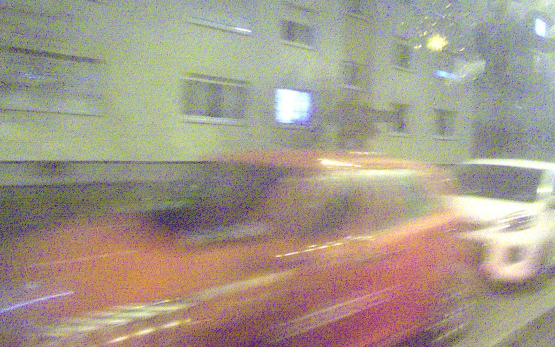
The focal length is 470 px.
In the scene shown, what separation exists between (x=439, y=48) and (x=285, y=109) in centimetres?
1246

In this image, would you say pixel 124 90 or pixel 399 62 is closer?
pixel 124 90

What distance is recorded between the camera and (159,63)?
41.0ft

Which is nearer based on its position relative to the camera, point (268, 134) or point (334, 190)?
point (334, 190)

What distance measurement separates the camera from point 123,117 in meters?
11.9

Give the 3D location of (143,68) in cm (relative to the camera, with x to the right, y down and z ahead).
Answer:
(-362, -274, 1217)

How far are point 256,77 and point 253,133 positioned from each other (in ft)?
5.77

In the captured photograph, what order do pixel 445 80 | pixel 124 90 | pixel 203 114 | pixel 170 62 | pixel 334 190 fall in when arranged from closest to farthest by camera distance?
pixel 334 190, pixel 124 90, pixel 170 62, pixel 203 114, pixel 445 80

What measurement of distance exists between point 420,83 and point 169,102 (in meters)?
12.9

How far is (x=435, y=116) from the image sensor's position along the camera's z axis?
887 inches

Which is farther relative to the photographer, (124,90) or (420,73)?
(420,73)

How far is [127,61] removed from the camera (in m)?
11.8

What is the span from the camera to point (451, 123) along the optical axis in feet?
79.0

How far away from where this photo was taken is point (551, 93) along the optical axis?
39240 millimetres

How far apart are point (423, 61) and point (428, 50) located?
1.97ft

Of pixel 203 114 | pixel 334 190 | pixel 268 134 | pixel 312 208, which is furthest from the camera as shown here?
pixel 268 134

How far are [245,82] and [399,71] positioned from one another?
8.33 meters

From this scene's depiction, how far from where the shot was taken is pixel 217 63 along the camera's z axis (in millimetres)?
13847

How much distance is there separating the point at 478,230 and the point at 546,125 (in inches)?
1503

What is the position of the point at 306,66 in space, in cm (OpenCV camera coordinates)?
(98, -363, 1648)

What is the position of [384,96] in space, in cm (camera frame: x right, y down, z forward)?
(432, -306, 1971)

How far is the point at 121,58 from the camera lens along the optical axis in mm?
11701

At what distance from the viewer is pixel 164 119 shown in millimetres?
12694
